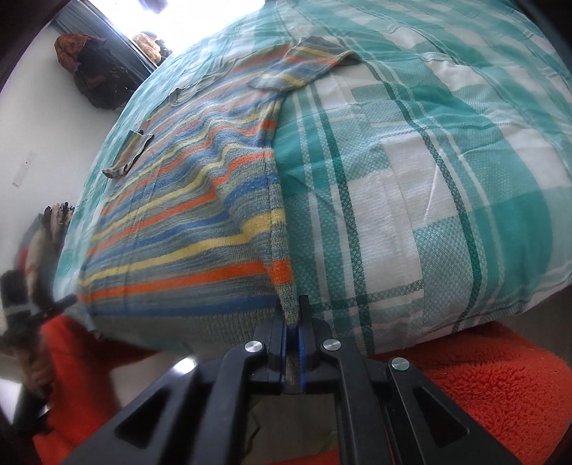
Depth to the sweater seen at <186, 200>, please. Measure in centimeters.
I'd estimate 20.1 cm.
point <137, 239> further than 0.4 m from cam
Nope.
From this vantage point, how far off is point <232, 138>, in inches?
Estimated at 7.7 in.
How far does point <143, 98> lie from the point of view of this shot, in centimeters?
The camera is 54.5 cm from point <143, 98>.
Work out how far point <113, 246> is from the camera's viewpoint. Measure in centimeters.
Estimated at 24.1 cm.
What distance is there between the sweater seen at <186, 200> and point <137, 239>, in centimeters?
That's roughly 8.4 cm.
